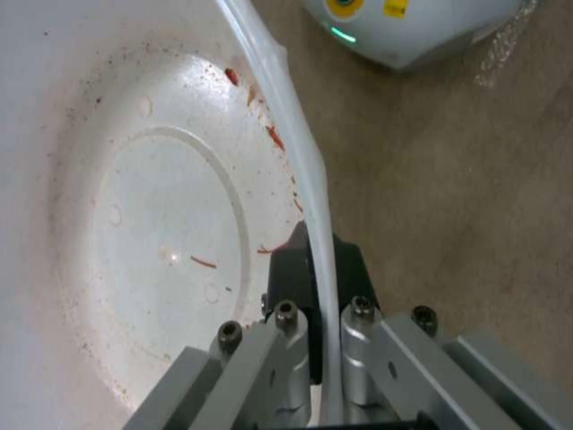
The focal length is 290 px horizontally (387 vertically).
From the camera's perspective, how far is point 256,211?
17.2 centimetres

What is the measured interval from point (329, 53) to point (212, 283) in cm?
76.2

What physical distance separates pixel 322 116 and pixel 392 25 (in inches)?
12.71

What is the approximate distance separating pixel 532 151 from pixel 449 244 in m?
0.24

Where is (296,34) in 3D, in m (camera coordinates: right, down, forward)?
(0.027, -0.397, 0.853)

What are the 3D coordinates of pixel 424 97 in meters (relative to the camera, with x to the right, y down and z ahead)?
(0.357, -0.229, 0.753)

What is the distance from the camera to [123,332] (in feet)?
0.67

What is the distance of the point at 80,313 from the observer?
0.20m

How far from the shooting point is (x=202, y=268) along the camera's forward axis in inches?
7.31

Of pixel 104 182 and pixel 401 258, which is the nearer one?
pixel 104 182

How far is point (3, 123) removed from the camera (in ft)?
0.56

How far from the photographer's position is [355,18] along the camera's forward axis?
1.925 ft

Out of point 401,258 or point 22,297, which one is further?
point 401,258

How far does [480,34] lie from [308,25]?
0.43 meters

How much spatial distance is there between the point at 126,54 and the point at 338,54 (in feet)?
2.43

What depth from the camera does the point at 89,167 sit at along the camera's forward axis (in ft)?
0.64

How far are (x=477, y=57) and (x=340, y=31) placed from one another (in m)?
0.35

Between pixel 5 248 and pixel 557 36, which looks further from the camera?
pixel 557 36

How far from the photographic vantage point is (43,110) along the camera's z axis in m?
0.18

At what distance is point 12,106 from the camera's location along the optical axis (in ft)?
0.55

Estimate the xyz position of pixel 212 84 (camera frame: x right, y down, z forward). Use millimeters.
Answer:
(-43, -56, 166)
